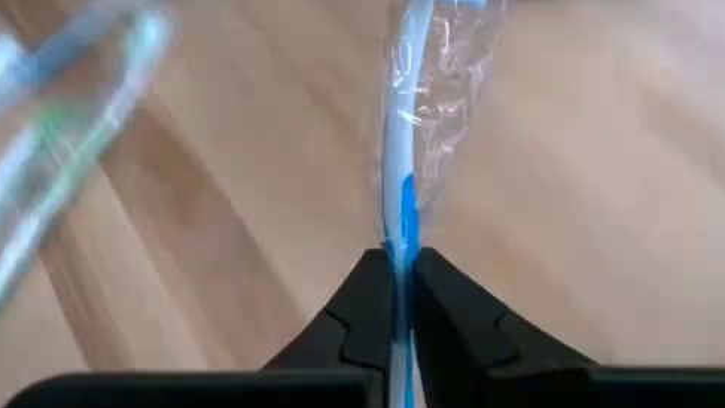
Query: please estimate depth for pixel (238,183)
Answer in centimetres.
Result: 23
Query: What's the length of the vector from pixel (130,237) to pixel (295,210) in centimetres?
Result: 8
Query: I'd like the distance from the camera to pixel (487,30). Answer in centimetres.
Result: 25
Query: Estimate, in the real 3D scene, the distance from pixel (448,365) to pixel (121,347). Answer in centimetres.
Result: 18
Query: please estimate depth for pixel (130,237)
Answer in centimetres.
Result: 23
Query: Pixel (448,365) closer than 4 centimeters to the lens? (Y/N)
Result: N
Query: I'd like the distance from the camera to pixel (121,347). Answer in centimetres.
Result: 21
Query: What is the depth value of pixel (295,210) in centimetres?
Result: 22
